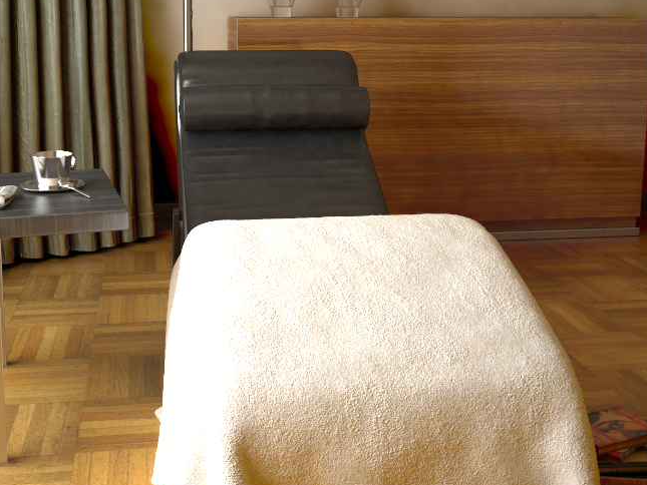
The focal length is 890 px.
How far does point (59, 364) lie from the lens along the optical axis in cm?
236

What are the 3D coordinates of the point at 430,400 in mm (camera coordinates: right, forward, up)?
(164, 1415, -241)

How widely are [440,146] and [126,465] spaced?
2035 mm

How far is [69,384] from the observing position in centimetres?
224

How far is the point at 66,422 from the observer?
6.72ft

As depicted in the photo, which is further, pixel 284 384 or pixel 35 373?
pixel 35 373

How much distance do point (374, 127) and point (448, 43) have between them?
435 millimetres

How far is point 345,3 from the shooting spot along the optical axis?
11.2 feet

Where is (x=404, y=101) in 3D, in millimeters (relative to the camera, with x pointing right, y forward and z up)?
(317, 3436, 549)

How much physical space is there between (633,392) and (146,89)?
82.3 inches

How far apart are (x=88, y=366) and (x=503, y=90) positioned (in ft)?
6.51

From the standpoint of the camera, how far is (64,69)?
10.4 ft

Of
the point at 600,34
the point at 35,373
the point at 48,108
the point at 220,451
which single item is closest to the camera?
the point at 220,451

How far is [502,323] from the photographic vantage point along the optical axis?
60.8 inches

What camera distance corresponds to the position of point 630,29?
11.6 feet

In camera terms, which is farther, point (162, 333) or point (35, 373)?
point (162, 333)

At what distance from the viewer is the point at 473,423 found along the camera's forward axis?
4.67 ft

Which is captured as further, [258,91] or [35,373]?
[258,91]

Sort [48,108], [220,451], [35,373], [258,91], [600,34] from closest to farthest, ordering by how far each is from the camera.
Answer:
[220,451], [35,373], [258,91], [48,108], [600,34]

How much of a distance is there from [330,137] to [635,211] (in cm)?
166

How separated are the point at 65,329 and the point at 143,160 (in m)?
1.04

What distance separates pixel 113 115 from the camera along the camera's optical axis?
3.36m

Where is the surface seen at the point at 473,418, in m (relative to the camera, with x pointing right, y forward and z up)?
(0.23, 1.42, -0.27)
